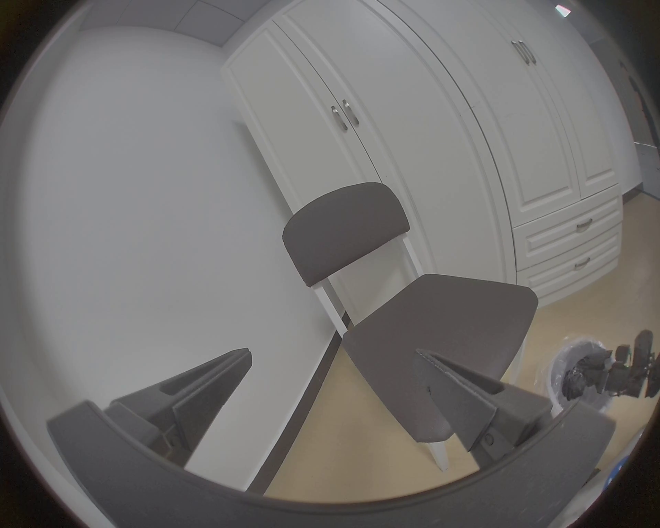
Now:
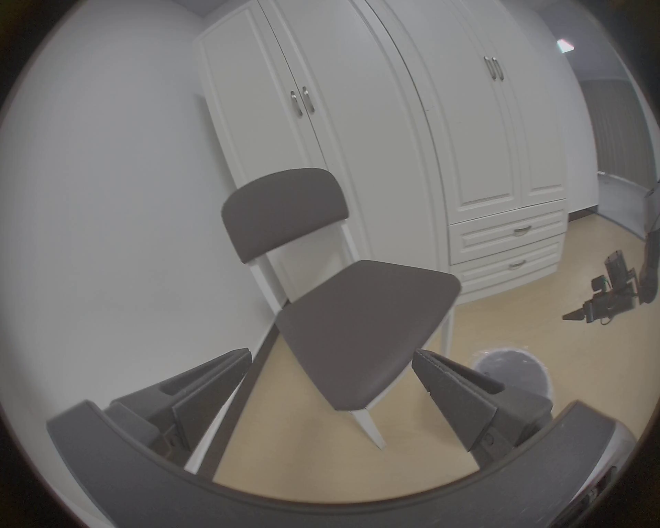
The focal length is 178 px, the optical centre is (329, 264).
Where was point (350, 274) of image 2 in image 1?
[417, 291]
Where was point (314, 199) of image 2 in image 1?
[373, 215]
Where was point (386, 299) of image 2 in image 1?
[461, 319]
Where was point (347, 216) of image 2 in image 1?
[407, 229]
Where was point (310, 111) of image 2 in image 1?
[354, 123]
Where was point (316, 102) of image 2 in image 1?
[359, 114]
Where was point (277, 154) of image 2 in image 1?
[328, 172]
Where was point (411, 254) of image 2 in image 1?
[476, 263]
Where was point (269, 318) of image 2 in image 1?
[328, 334]
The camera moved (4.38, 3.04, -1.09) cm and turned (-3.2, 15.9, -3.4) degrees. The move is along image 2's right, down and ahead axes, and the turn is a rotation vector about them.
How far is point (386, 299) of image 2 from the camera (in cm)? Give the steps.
In image 1: (461, 319)
Lens distortion: too large to triangulate
Depth by eye ≈ 39.4 cm
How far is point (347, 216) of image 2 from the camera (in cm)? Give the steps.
In image 1: (407, 229)
Lens distortion: small
Without the rotation = (407, 229) rotated by (3.2, -15.9, 3.4) degrees = (356, 225)
Parallax in x = 356 - 347 = 9 px, too small to triangulate
Depth by eye ≈ 60.3 cm
